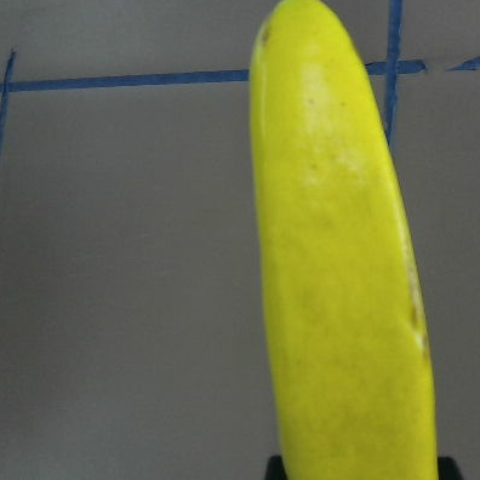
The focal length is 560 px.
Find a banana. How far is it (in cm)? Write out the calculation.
Pixel: (342, 298)
Edges: (261, 251), (409, 231)
Size in pixels = √((409 - 261)² + (251 - 231)²) = 149 px
Actual size ≈ 3.4 cm
Depth = focal length · actual size / size in pixels = 560 · 3.4 / 149 = 12.8 cm
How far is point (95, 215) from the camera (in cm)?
50.4
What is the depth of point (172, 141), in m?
0.483
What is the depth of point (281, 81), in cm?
13.8
